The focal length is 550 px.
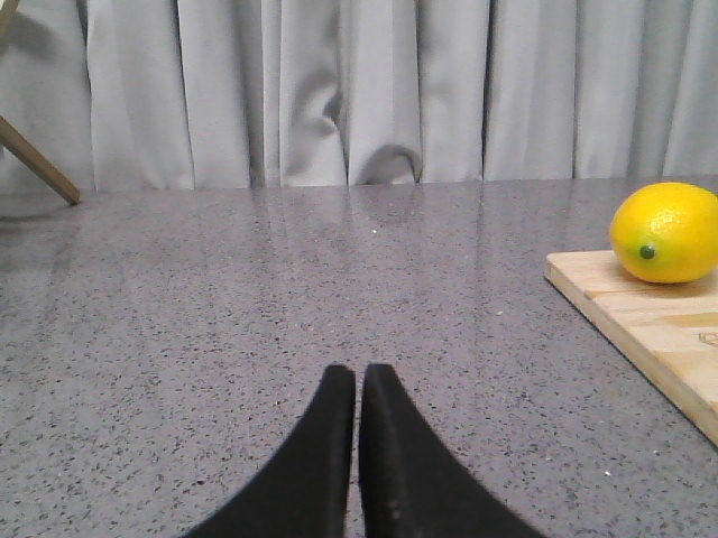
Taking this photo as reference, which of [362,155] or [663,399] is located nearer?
[663,399]

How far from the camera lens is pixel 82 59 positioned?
0.678 meters

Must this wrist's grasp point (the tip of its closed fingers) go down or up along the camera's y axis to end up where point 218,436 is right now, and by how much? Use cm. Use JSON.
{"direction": "down", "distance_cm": 5.5}

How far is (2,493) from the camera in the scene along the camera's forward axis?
22.8 centimetres

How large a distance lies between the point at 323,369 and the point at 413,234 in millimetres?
253

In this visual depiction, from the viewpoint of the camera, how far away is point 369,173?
73.5 centimetres

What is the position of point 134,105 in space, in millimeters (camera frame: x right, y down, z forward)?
(-280, -174, 691)

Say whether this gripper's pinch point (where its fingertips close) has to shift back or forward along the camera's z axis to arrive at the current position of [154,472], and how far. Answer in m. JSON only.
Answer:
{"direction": "forward", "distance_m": 0.120}

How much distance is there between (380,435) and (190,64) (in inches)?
26.73

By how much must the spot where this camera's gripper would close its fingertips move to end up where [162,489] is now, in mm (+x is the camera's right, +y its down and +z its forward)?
(-80, 66, 111)

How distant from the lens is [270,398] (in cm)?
28.4

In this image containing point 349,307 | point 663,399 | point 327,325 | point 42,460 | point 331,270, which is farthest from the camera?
point 331,270

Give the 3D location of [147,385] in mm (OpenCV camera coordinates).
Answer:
(-114, 75, 299)

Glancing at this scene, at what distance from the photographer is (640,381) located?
0.290 meters

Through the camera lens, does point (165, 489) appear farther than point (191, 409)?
No

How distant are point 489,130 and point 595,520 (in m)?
0.583

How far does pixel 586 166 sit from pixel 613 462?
58.0cm

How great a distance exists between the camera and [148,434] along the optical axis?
0.261 metres

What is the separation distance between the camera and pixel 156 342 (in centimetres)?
34.3

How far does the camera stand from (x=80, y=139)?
712 millimetres

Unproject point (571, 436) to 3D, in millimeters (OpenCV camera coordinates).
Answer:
(95, 86, 251)

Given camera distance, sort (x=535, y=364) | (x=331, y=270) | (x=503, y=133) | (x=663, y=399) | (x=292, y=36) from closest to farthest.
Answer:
(x=663, y=399) → (x=535, y=364) → (x=331, y=270) → (x=292, y=36) → (x=503, y=133)

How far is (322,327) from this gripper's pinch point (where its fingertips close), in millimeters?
242

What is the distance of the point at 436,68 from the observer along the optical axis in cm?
70.5

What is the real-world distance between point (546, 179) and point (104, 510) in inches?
25.84

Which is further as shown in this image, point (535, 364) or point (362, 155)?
point (362, 155)

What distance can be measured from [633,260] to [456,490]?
12.38 inches
